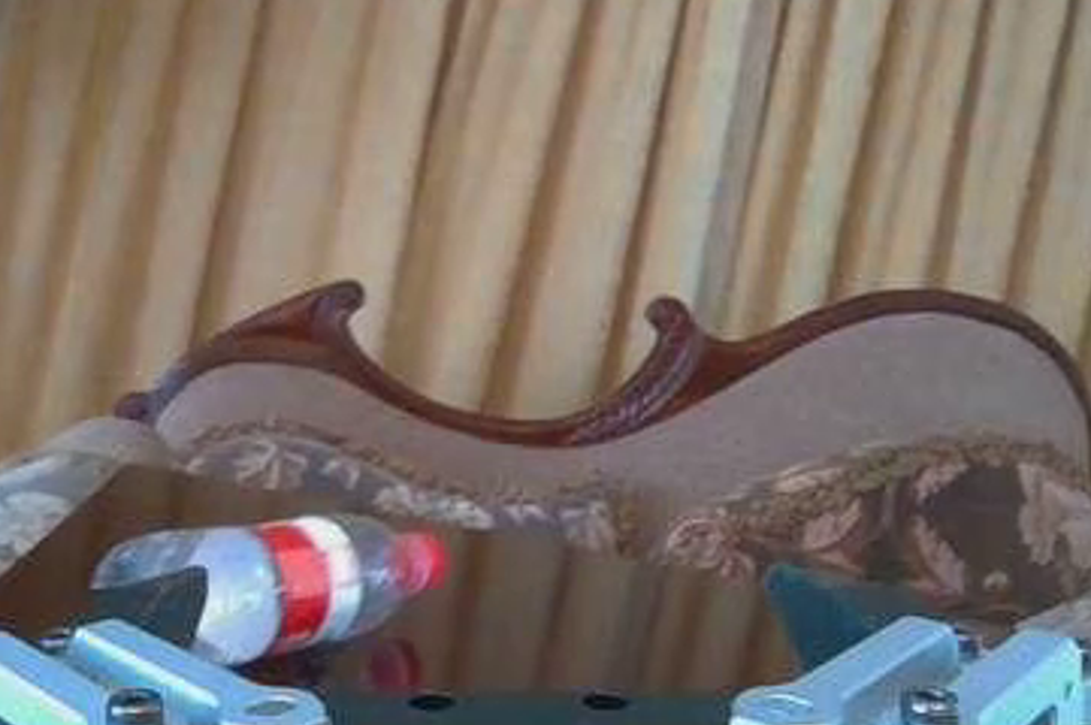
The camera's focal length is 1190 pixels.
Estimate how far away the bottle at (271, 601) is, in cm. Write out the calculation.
True span: about 5.7 cm
Edge pixels: (264, 524), (276, 650)
Span in the image = sqrt((276 - 264)^2 + (650 - 524)^2) = 127 px
Depth = focal length * true span / span in the image = 1190 * 5.7 / 127 = 53.4 cm
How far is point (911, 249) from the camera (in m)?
2.630
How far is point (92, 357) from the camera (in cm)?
255.7
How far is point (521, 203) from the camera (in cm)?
254.1
